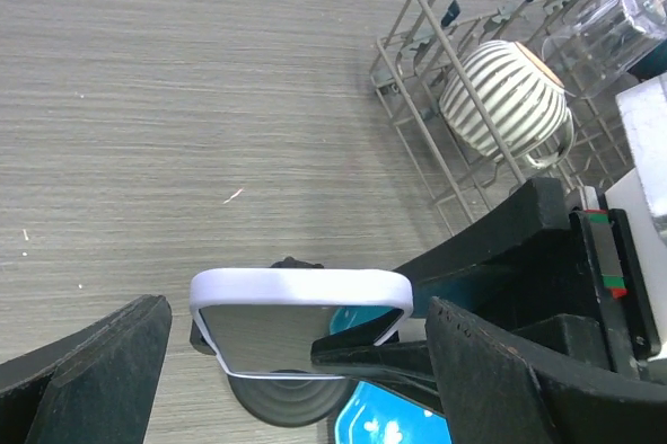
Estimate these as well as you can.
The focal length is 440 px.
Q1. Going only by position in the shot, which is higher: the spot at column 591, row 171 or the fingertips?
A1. the spot at column 591, row 171

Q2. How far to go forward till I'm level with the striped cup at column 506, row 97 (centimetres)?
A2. roughly 25.5 cm

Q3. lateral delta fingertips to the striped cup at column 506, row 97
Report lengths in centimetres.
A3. right by 17.2 cm

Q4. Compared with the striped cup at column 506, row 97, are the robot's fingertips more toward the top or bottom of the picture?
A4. bottom

